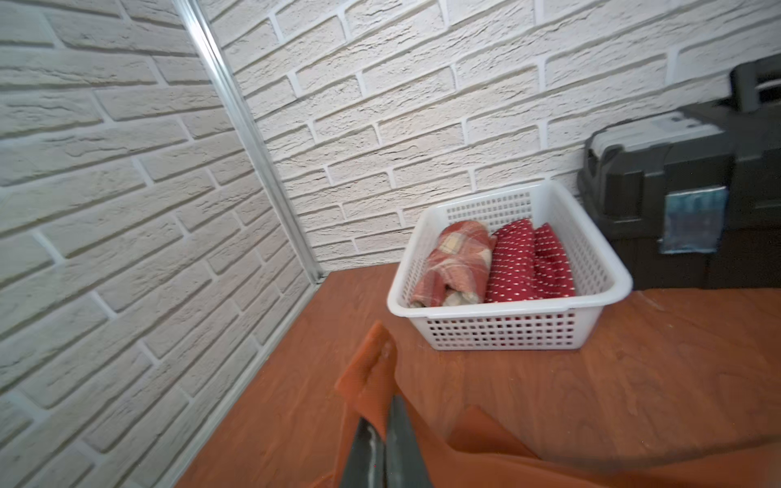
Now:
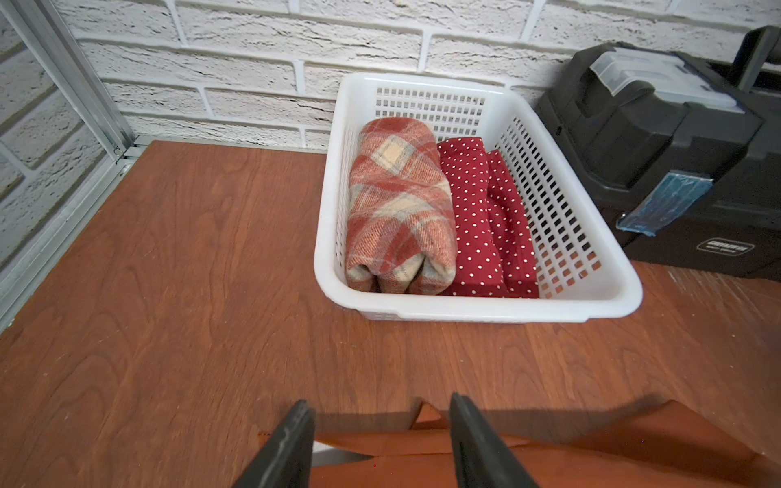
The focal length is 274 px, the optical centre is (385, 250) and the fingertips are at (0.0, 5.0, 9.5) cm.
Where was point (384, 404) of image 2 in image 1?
[443, 406]
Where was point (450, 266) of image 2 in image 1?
[468, 291]
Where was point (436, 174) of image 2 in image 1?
[480, 247]
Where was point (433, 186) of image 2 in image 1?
[473, 254]
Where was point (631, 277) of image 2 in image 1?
[620, 272]
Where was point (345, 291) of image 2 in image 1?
[402, 309]
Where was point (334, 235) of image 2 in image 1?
[403, 287]
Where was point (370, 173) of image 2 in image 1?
[435, 257]
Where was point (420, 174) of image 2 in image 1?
[469, 250]
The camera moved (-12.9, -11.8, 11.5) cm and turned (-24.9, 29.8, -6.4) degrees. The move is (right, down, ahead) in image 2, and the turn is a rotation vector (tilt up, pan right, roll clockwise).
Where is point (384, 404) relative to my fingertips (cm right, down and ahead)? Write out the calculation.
Match in image 1: (443, 406)
Lens distortion: small
Corrected for the turn = (443, 406) rotated by (24.9, -29.8, 6.4) degrees = (287, 271)
Disparity in y = 271 - 404 = -133 px
Pixels from centre = 271 - 250 = 21 px
Depth = (focal length * move down - pixels from centre * move ahead) / disparity = (274 * (-11.8) - 21 * 11.5) / (-133) = (-3233.2 - 241.5) / (-133) = -3474.7 / (-133) = 26.1 cm
Right of the camera ≈ 0.0 cm
Down from the camera ≈ 13.7 cm
Offset = (right, down, depth) - fingertips = (0.0, 13.7, 26.1) - (0.0, 5.0, 9.5) = (0.0, 8.7, 16.6) cm
Would the fingertips close on that exact spot? no
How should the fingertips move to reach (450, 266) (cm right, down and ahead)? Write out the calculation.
Match in image 1: (468, 291)
Lens distortion: small
Corrected for the turn = (468, 291) rotated by (24.9, -29.8, 6.4) degrees = (322, 168)
Disparity in x = 322 - 450 = -128 px
Pixels from centre = 322 - 385 = -63 px
Depth = (focal length * move right - pixels from centre * move ahead) / disparity = (274 * (-12.9) - (-63) * 11.5) / (-128) = (-3534.6 - (-724.5)) / (-128) = -2810.1 / (-128) = 22.0 cm
Right of the camera = (x - centre x) * depth / focal length = (450 - 385) * 22.0 / 274 = 5.2 cm
Down from the camera = (y - centre y) * depth / focal length = (266 - 250) * 22.0 / 274 = 1.3 cm
Offset = (right, down, depth) - fingertips = (5.2, 1.3, 22.0) - (0.0, 5.0, 9.5) = (5.2, -3.7, 12.5) cm
Would the fingertips close on that exact spot? no
